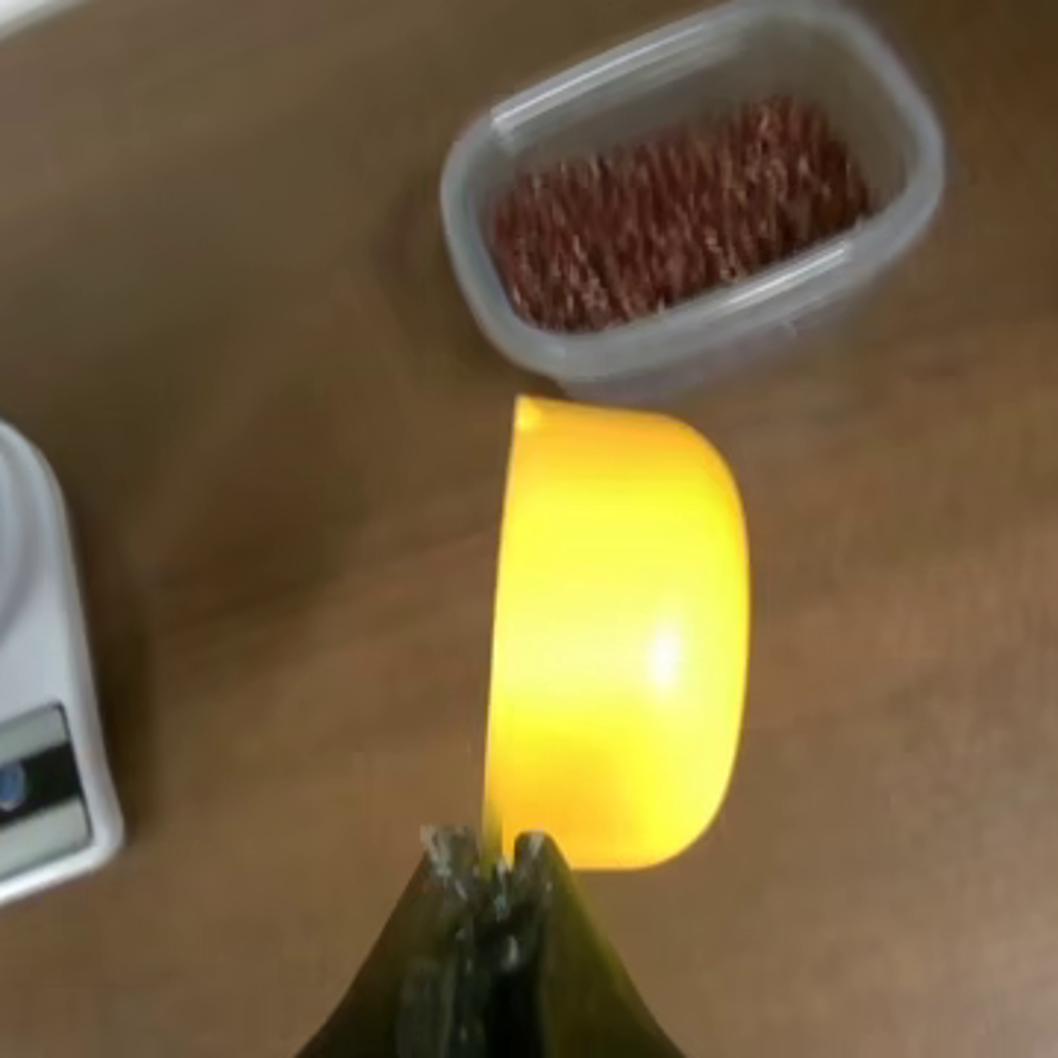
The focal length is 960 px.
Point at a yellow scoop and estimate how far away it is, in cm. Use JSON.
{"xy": [621, 592], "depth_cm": 10.2}
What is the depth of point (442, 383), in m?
0.400
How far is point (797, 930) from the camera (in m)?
0.301
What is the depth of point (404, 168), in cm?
44.7
